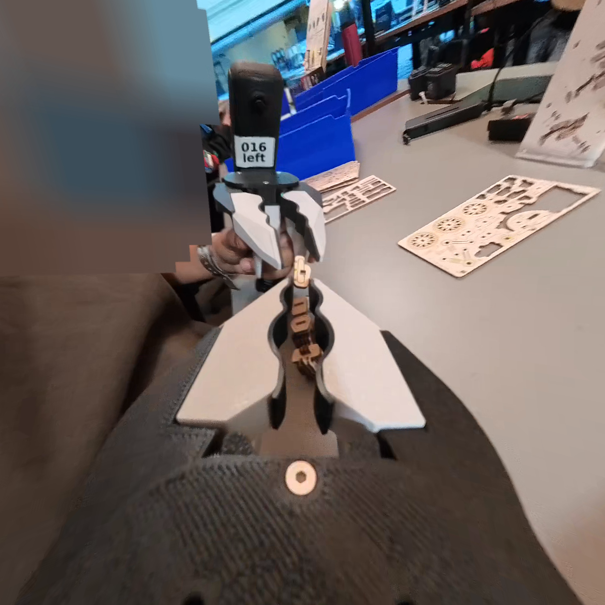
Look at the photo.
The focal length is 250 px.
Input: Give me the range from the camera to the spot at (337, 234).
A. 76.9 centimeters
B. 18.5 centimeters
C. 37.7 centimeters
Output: C
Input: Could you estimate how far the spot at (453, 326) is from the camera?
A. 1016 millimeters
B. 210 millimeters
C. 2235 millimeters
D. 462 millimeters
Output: B
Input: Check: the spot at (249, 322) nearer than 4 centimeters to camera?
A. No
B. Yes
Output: A
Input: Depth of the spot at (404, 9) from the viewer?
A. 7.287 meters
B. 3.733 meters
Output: B
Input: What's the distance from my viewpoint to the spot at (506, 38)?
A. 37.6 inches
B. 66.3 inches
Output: B
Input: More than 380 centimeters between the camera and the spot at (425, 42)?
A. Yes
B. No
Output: B
